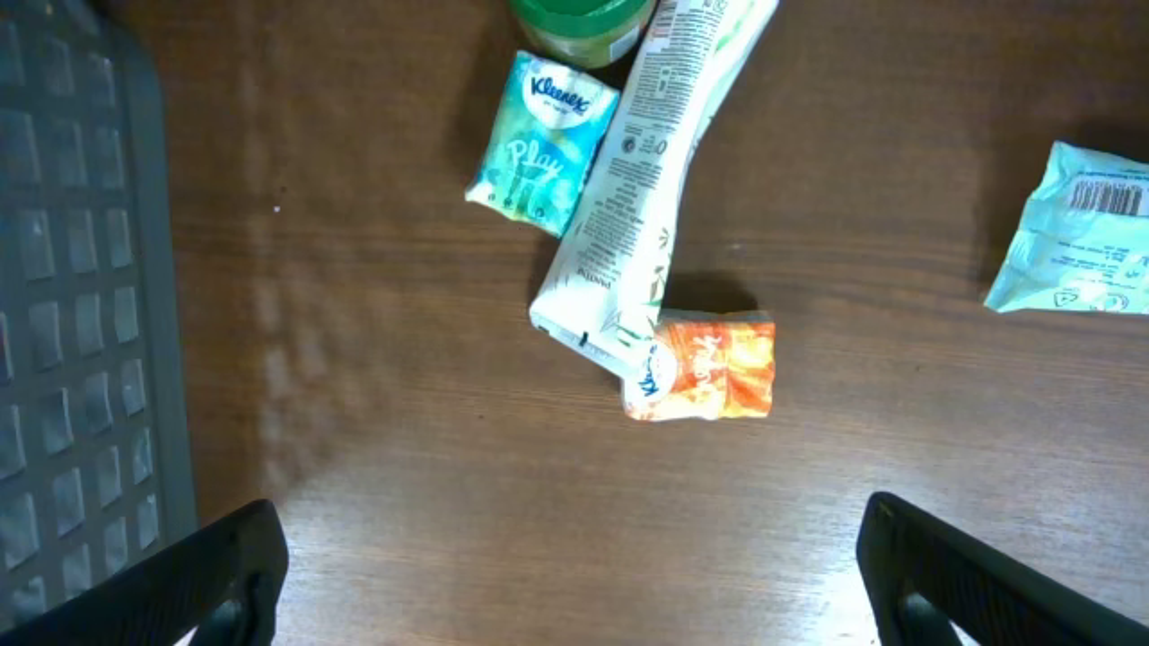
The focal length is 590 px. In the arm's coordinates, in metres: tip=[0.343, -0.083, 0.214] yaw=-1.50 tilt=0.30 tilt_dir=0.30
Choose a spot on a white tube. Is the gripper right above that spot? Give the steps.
White tube: pixel (596, 304)
Going straight down, the gripper lands at: (601, 332)
Gap right in the image ≈ -0.003 m
Gap up in the image ≈ 0.014 m
Image right, in the arm's axes = (cos(yaw), sin(yaw)) = (cos(-1.50), sin(-1.50)) = (0.071, -0.997)
Image up, in the arm's axes = (-sin(yaw), cos(yaw)) = (0.997, 0.071)
Move = gap right * image right + gap up * image up = -0.003 * (0.071, -0.997) + 0.014 * (0.997, 0.071) = (0.014, 0.004) m
Target = tip + move = (0.343, -0.083) + (0.014, 0.004) = (0.357, -0.079) m
Length of the move = sqrt(0.014^2 + 0.004^2) = 0.015 m
Lined up (within 0.02 m)? 0.015 < 0.02, so yes
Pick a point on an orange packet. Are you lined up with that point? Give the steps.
Orange packet: pixel (708, 366)
Going straight down, the gripper lands at: (601, 332)
Gap right in the image ≈ 0.053 m
Gap up in the image ≈ -0.018 m
Image right, in the arm's axes = (cos(yaw), sin(yaw)) = (cos(-1.50), sin(-1.50)) = (0.071, -0.997)
Image up, in the arm's axes = (-sin(yaw), cos(yaw)) = (0.997, 0.071)
Move = gap right * image right + gap up * image up = 0.053 * (0.071, -0.997) + (-0.018) * (0.997, 0.071) = (-0.014, -0.054) m
Target = tip + move = (0.343, -0.083) + (-0.014, -0.054) = (0.329, -0.137) m
Length of the move = sqrt((-0.014)^2 + (-0.054)^2) = 0.056 m
Lined up (within 0.02 m)? 0.056 >= 0.02, so no
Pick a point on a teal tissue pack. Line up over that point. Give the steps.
Teal tissue pack: pixel (557, 108)
Going straight down, the gripper lands at: (601, 332)
Gap right in the image ≈ -0.023 m
Gap up in the image ≈ 0.104 m
Image right, in the arm's axes = (cos(yaw), sin(yaw)) = (cos(-1.50), sin(-1.50)) = (0.071, -0.997)
Image up, in the arm's axes = (-sin(yaw), cos(yaw)) = (0.997, 0.071)
Move = gap right * image right + gap up * image up = -0.023 * (0.071, -0.997) + 0.104 * (0.997, 0.071) = (0.102, 0.030) m
Target = tip + move = (0.343, -0.083) + (0.102, 0.030) = (0.445, -0.053) m
Length of the move = sqrt(0.102^2 + 0.030^2) = 0.106 m
Already lined up (within 0.02 m)? 0.106 >= 0.02, so no
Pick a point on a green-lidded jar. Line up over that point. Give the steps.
Green-lidded jar: pixel (584, 29)
Going straight down, the gripper lands at: (601, 332)
Gap right in the image ≈ -0.008 m
Gap up in the image ≈ 0.125 m
Image right, in the arm's axes = (cos(yaw), sin(yaw)) = (cos(-1.50), sin(-1.50)) = (0.071, -0.997)
Image up, in the arm's axes = (-sin(yaw), cos(yaw)) = (0.997, 0.071)
Move = gap right * image right + gap up * image up = -0.008 * (0.071, -0.997) + 0.125 * (0.997, 0.071) = (0.124, 0.017) m
Target = tip + move = (0.343, -0.083) + (0.124, 0.017) = (0.467, -0.066) m
Length of the move = sqrt(0.124^2 + 0.017^2) = 0.125 m
Already lined up (within 0.02 m)? 0.125 >= 0.02, so no
